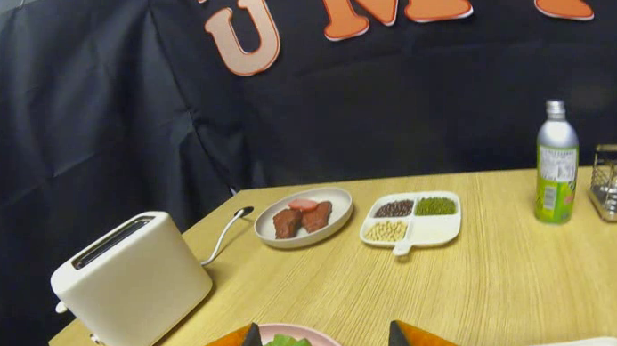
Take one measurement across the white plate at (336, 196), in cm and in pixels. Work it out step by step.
Physical span: about 19.9 cm
Opposite edges: (256, 233), (352, 204)
Apparent span = sqrt((352 - 256)^2 + (233 - 204)^2) = 100 px
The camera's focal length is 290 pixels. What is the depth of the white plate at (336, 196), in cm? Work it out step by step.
Depth = focal length * physical span / apparent span = 290 * 19.9 / 100 = 57.7 cm
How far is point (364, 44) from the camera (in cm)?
61.4
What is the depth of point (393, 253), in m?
0.38
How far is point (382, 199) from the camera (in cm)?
54.3
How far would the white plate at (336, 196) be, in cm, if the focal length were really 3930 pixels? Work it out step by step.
Depth = focal length * physical span / apparent span = 3930 * 19.9 / 100 = 782.1 cm
